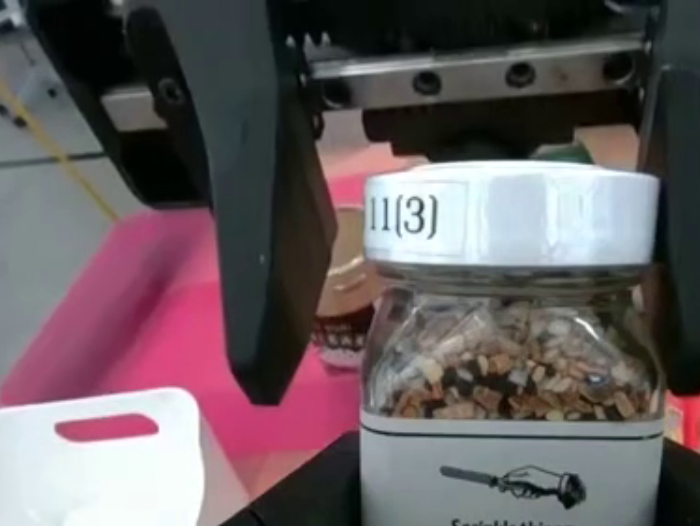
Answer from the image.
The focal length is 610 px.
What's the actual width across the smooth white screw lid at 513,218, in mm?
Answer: 13 mm
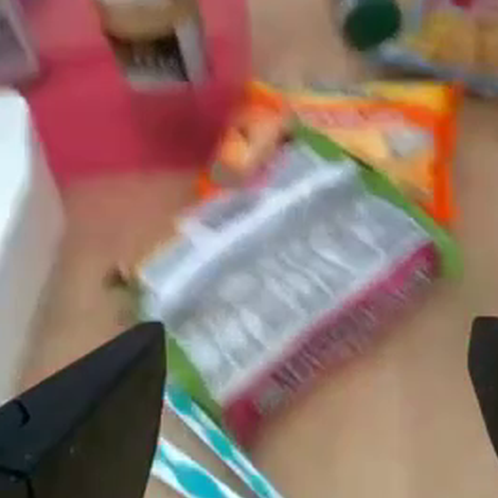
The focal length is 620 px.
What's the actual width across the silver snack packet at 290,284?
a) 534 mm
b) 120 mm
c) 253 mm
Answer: b
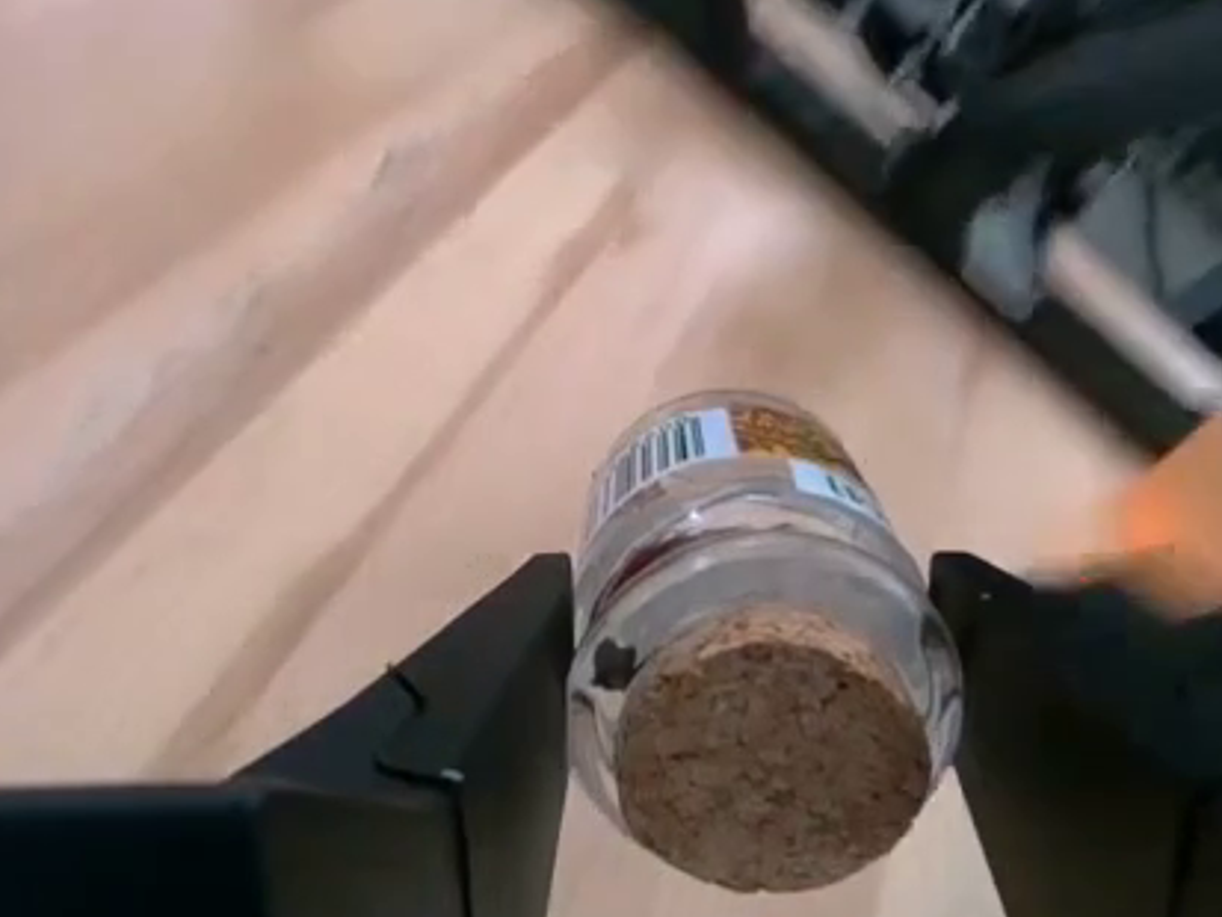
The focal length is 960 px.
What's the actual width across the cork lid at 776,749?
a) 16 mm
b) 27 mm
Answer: b
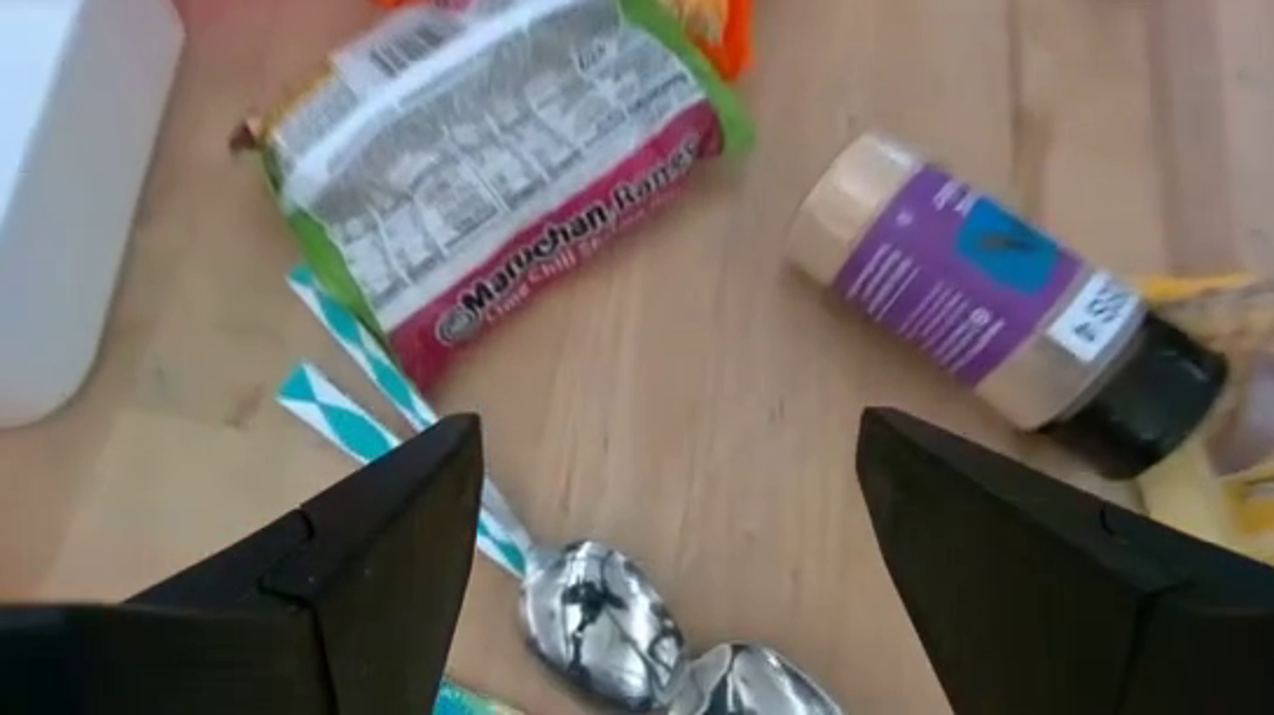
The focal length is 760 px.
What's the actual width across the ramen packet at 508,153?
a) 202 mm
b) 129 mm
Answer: b
